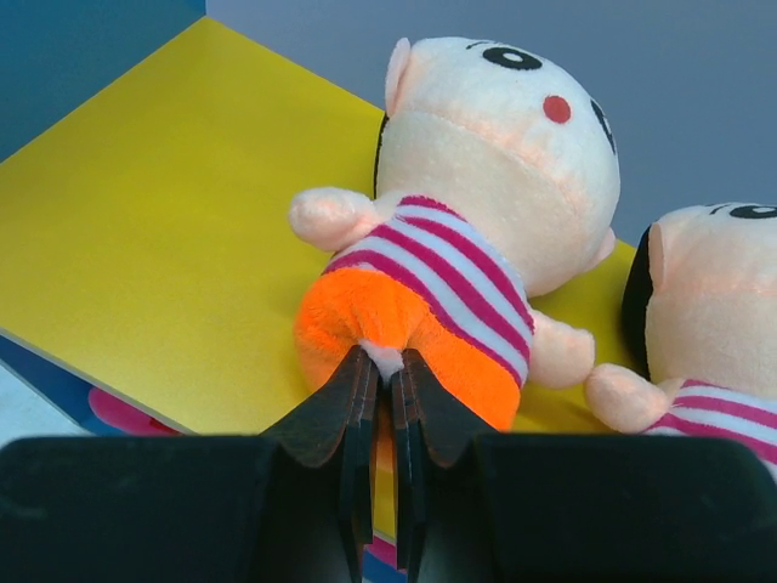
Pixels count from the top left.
Operator: Which side edge of the image is the neighbour not nearer to than the toy, right or left?
Robot: left
Operator: To stack the neighbour on top of the toy, which way across the picture must the neighbour be moved, left or right?
Robot: left
